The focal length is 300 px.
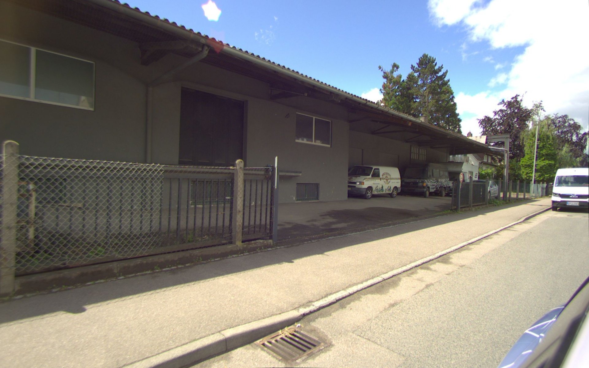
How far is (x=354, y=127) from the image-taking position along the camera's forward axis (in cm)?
1915

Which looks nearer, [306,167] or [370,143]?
[306,167]

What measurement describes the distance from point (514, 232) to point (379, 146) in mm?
12548

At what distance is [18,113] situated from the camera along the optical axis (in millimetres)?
7235

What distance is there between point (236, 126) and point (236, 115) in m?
0.38

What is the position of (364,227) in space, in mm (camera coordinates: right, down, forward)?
(2103, 1274, 8599)

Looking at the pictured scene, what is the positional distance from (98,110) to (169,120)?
1.93m

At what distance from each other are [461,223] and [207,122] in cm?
947

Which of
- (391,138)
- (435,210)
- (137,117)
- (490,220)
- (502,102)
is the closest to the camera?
(137,117)

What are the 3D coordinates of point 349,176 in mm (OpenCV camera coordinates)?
(3393, -244, 17401)

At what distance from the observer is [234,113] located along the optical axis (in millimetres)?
11647

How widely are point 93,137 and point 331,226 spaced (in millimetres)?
6939

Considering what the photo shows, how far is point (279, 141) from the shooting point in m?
12.9

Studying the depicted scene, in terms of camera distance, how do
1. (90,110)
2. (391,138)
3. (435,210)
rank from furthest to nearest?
(391,138)
(435,210)
(90,110)

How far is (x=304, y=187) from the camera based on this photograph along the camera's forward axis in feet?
46.5

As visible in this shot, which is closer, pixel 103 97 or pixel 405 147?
pixel 103 97

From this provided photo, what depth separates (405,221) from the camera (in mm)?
10083

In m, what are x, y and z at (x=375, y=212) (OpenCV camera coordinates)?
(3.18, 1.17, 11.47)

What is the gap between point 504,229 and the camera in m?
9.93

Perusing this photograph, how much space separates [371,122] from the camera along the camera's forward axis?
67.1 feet

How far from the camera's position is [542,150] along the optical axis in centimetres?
3620

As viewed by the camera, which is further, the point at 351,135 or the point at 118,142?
the point at 351,135

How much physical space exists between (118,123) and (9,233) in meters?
5.32
